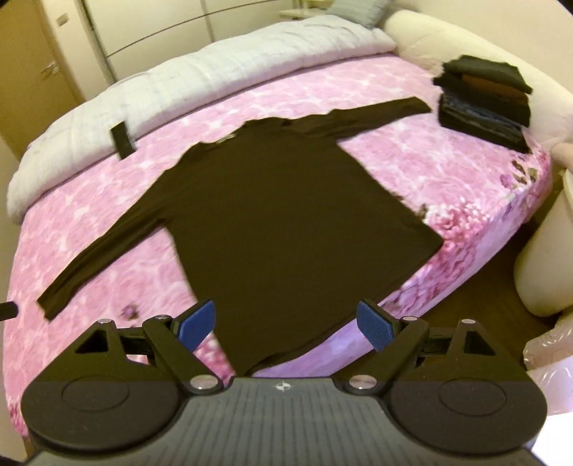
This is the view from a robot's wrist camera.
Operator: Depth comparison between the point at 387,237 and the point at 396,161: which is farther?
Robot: the point at 396,161
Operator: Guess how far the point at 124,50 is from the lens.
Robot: approximately 1392 mm
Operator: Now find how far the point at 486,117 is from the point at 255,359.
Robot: approximately 940 mm
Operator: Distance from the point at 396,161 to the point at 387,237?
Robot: approximately 261 mm
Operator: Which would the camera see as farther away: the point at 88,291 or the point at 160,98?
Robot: the point at 160,98
